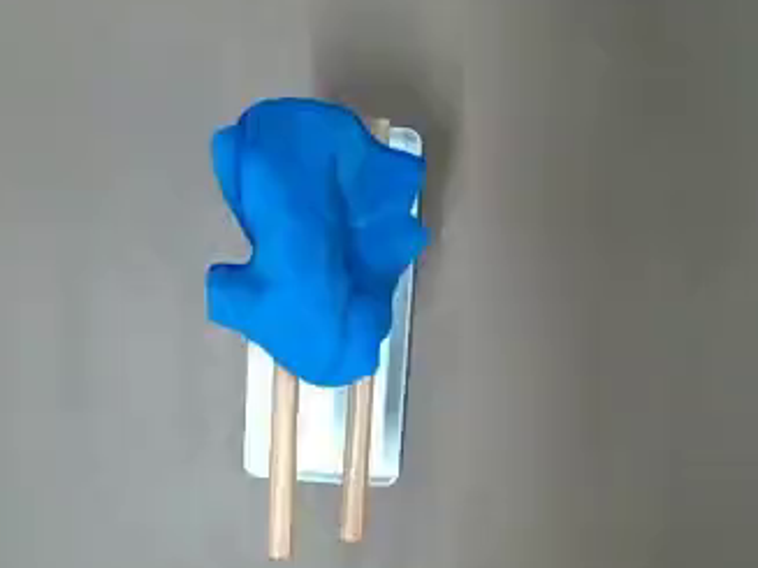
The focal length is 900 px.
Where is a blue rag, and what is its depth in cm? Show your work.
Pixel: (321, 195)
Endpoints: (311, 380), (325, 102)
Span in pixels = √((325 − 311)² + (380 − 102)²) = 278 px
Physical span ≈ 13.5 cm
Distance = focal length × physical span / span in pixels = 900 × 13.5 / 278 = 43.7 cm
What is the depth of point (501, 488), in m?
0.623
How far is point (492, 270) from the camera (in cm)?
60.2
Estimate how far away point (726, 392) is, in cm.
61.2
